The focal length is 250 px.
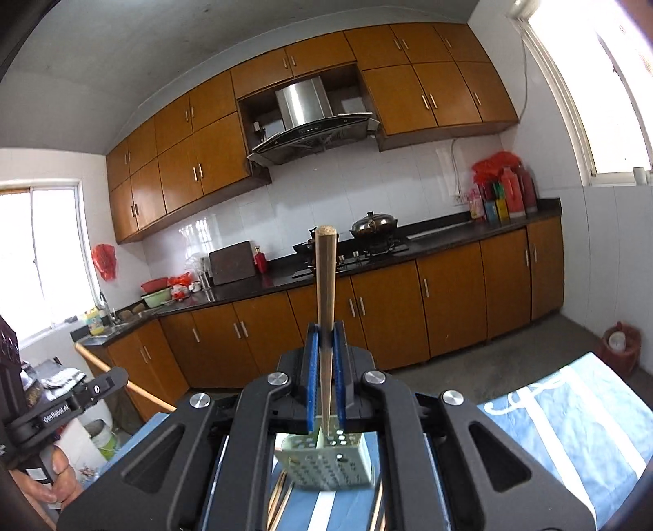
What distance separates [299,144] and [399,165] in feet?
2.481

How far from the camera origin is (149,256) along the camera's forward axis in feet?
7.124

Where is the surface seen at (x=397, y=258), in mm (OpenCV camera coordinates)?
(380, -38, 1311)

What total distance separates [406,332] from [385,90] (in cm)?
152.0

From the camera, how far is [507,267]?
4.022 ft

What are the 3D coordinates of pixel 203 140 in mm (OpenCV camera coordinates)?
(-890, -902, 1502)

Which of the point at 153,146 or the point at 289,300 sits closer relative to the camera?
the point at 289,300

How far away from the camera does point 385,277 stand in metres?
1.337

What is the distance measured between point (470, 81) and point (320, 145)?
122.3cm

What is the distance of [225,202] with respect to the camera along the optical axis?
1955 mm

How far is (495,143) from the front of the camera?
1565 millimetres

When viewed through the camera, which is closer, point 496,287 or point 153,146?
point 496,287

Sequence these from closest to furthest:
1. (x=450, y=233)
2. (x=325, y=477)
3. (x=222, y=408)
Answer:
(x=222, y=408) → (x=325, y=477) → (x=450, y=233)

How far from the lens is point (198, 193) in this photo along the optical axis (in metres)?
1.584

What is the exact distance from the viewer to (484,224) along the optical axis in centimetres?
143.9

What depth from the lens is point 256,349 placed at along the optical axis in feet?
4.972

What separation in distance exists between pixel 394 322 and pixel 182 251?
1.932 meters

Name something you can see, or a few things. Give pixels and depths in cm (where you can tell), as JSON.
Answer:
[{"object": "white bucket", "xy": [100, 437]}, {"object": "pale green perforated utensil basket", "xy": [326, 461], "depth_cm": 26.3}, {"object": "small red bin", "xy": [618, 341]}]
